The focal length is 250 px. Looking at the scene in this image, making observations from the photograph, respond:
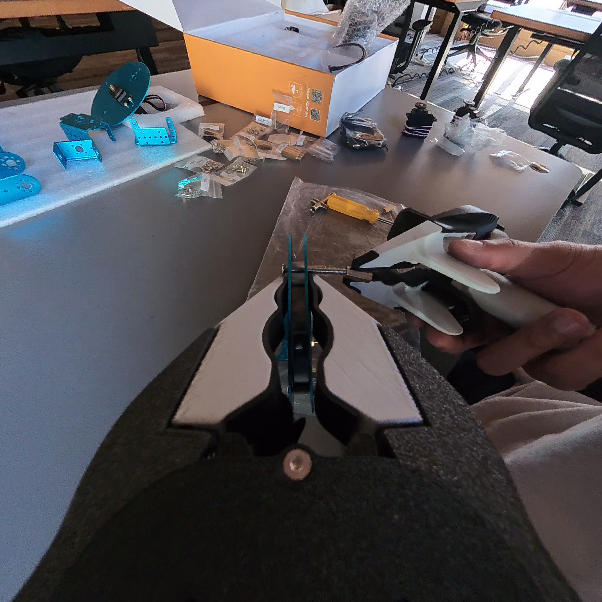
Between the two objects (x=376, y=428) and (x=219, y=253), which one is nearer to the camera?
(x=376, y=428)

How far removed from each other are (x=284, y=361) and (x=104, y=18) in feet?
4.648

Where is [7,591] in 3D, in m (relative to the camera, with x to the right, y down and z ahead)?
(-0.163, 0.161, 0.140)

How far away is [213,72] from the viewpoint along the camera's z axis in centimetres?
45.2

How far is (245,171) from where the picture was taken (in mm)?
371

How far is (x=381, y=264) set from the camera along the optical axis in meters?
0.148

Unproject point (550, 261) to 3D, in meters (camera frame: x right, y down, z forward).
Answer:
(0.150, -0.024, 0.152)

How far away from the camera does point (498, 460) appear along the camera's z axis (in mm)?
56

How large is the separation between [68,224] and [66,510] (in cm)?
27.9

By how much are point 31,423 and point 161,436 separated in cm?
21.2

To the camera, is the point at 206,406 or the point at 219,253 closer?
the point at 206,406

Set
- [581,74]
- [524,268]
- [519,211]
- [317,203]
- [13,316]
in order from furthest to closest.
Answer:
[581,74]
[519,211]
[317,203]
[13,316]
[524,268]

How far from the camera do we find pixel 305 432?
7.73 inches

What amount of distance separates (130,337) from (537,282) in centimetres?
31.1

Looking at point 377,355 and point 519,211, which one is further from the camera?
point 519,211

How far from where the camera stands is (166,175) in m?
0.352

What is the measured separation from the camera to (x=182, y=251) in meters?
0.282

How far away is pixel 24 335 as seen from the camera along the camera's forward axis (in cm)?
21.6

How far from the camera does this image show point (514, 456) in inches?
7.62

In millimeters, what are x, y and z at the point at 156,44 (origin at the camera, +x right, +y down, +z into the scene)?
(-558, -991, 978)

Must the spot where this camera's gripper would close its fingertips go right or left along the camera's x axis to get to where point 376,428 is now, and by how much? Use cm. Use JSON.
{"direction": "right", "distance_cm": 1.9}

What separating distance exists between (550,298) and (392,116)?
526 millimetres

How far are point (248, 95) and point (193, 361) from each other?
54.1cm

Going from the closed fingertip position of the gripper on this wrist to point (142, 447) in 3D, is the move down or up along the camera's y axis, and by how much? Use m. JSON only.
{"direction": "down", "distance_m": 0.048}

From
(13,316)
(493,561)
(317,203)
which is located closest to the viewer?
(493,561)

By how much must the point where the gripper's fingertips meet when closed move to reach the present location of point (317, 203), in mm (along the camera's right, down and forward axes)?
(22, -115, 185)

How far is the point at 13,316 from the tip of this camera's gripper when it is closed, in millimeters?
267
